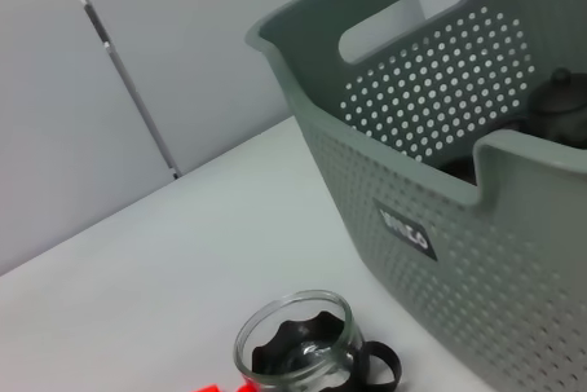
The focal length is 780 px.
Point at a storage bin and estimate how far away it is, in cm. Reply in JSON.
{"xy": [521, 242], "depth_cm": 30.5}
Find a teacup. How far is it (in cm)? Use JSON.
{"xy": [304, 361], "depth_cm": 48.2}
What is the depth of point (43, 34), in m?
0.750
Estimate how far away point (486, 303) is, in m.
0.366
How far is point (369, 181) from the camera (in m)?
0.426
